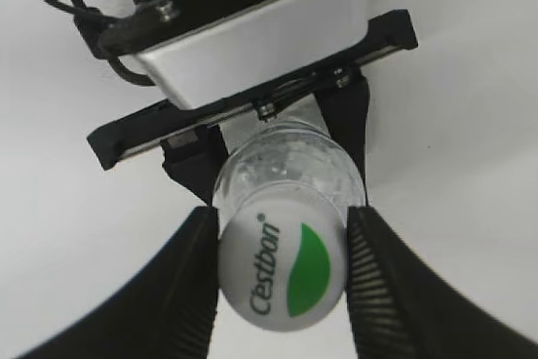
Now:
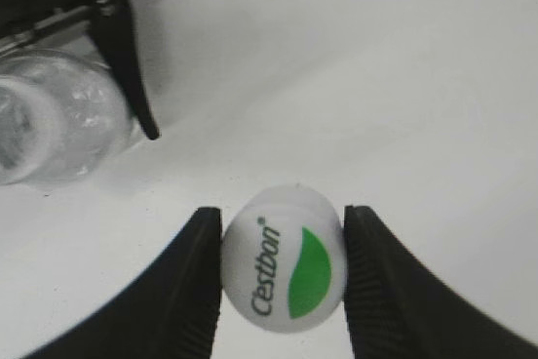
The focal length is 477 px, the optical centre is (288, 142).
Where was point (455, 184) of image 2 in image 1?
out of view
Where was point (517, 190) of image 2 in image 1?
out of view
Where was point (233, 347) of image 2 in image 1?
out of view
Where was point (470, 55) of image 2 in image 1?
out of view
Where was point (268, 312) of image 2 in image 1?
moved
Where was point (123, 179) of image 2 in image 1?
hidden
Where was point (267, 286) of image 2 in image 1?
moved
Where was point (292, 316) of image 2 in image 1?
moved
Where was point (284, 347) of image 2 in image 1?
out of view
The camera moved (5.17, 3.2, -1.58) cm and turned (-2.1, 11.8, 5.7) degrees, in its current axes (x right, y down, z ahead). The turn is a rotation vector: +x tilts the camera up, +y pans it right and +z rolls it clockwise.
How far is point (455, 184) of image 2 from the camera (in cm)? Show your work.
In image 1: out of view, so can't triangulate
Estimated depth ≈ 34.7 cm
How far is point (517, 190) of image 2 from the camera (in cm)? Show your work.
In image 1: out of view, so can't triangulate
Estimated depth ≈ 35.7 cm
